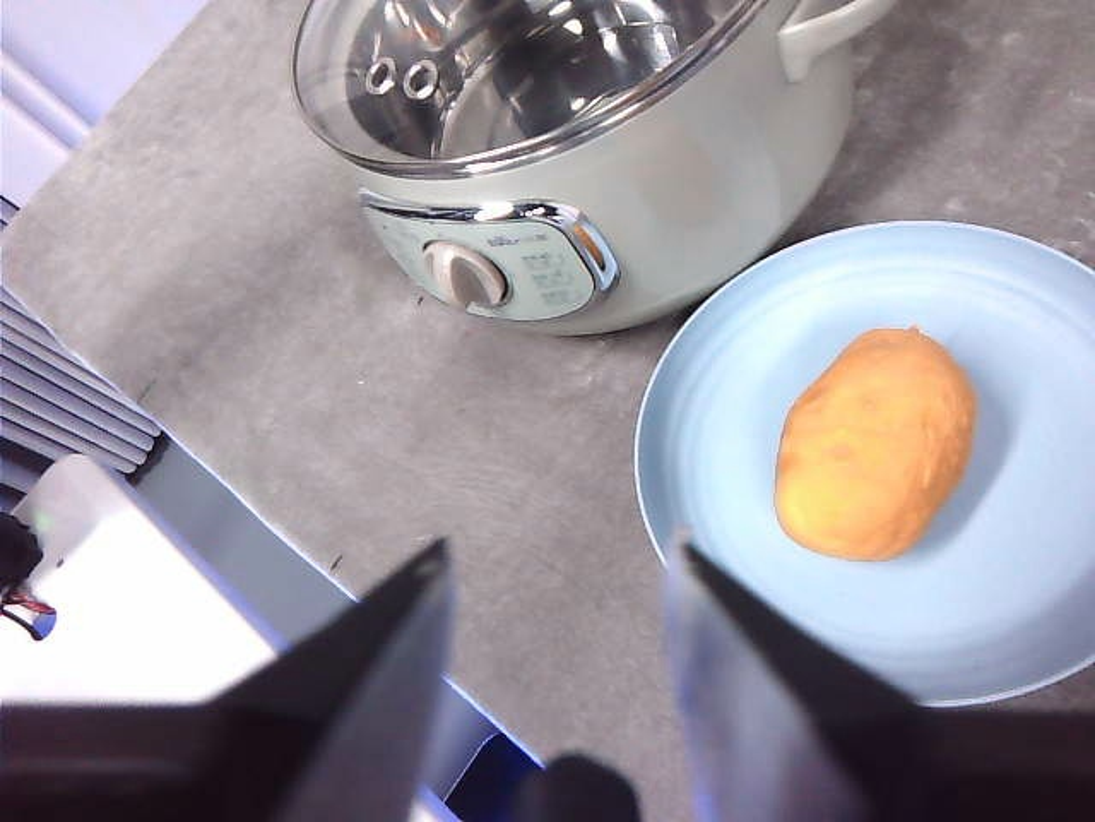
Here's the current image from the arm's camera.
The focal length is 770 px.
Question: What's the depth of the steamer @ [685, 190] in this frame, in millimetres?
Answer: 305

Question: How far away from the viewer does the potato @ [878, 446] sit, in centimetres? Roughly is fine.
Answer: 26

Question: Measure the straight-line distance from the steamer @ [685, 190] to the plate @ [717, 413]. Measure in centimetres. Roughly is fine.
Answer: 10

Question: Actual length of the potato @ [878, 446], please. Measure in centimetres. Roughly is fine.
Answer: 9

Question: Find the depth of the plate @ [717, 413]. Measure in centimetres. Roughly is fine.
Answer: 35

